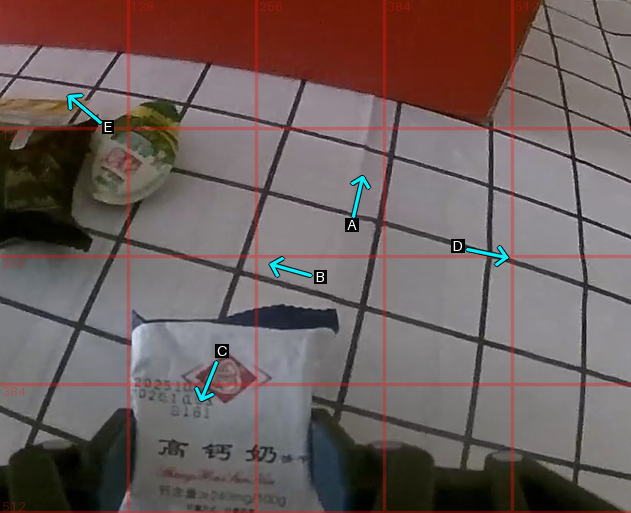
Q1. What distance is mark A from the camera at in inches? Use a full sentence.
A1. Mark A lies at roughly 9.3 in from the camera.

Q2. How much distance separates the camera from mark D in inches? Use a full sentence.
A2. The estimated depth of mark D from the camera is 8.8 in.

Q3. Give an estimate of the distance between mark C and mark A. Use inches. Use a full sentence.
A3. As the crow flies, mark C to mark A is 5.2 in.

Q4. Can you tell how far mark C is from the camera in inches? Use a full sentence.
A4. The depth at mark C is 5.3 in.

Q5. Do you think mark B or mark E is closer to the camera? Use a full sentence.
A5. Measured from the camera, the closer of mark B and mark E is mark B.

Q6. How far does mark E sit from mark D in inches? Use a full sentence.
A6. Mark E lies at a distance from mark D of about 8.3 in.

